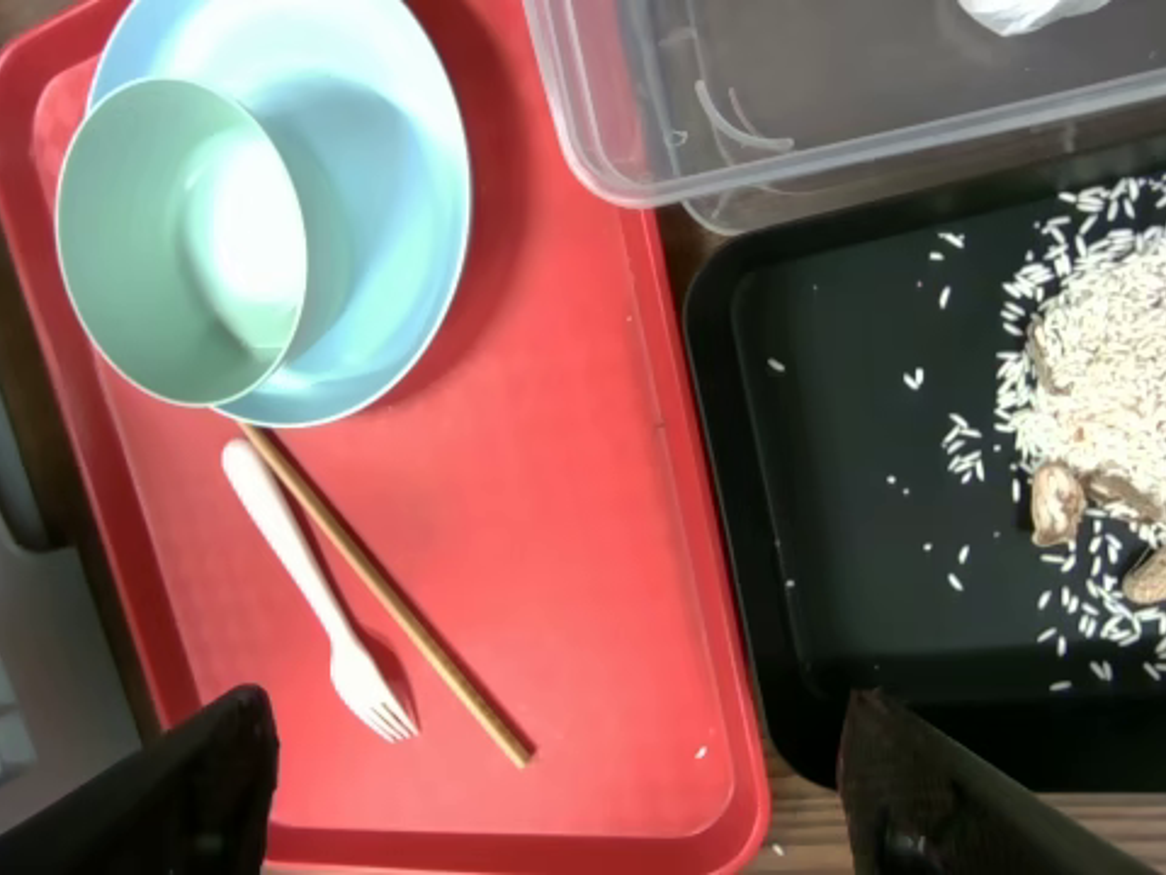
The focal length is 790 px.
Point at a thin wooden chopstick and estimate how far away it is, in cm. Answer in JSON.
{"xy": [280, 463], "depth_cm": 34.9}
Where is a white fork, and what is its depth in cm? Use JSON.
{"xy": [365, 693], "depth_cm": 35.5}
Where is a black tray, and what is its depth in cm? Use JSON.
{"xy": [814, 295], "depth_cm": 26.6}
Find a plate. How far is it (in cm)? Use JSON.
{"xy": [329, 64], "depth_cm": 30.1}
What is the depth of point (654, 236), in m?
0.27
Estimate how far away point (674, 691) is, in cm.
31.5
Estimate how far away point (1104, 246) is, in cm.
23.5
